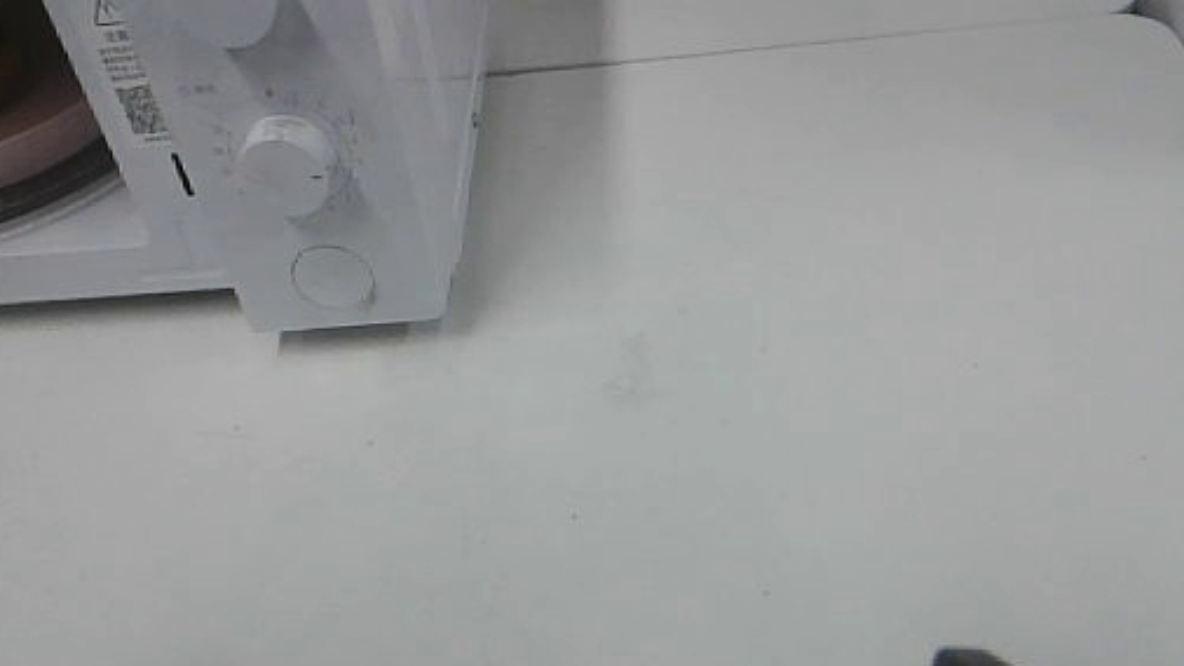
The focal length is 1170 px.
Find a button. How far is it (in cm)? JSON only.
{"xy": [334, 277], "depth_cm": 51.6}
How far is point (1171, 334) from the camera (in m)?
0.51
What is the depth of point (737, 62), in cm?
69.1
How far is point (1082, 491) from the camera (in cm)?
45.6
